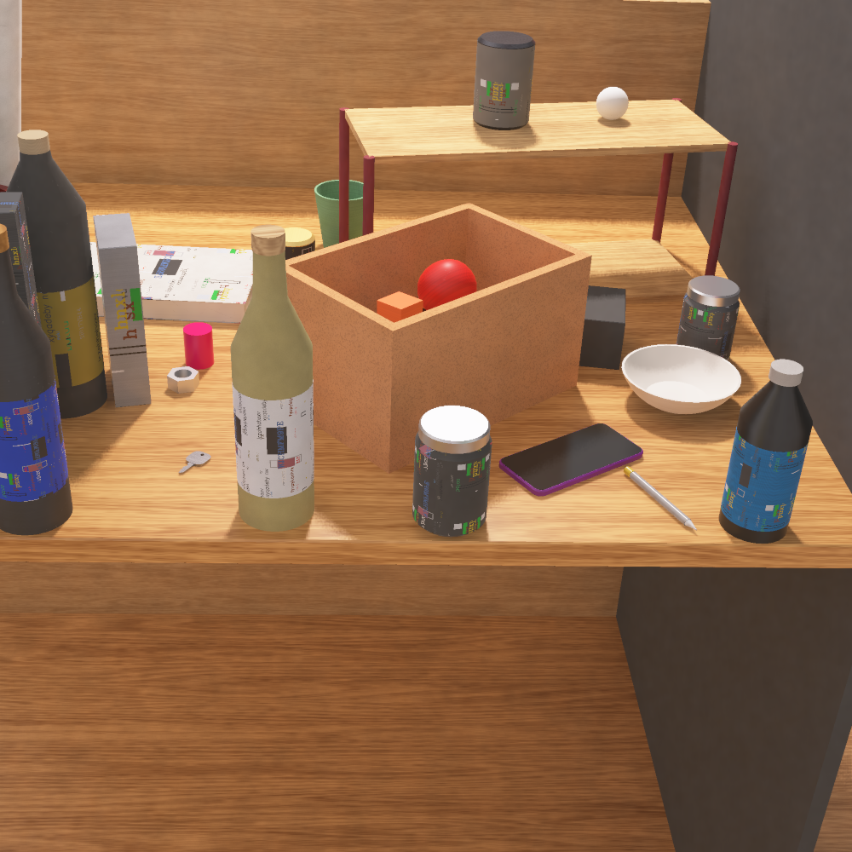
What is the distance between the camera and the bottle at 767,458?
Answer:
Approximately 1.17 meters.
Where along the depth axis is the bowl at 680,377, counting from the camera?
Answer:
Approximately 1.49 meters.
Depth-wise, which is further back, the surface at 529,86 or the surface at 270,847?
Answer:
The surface at 270,847.
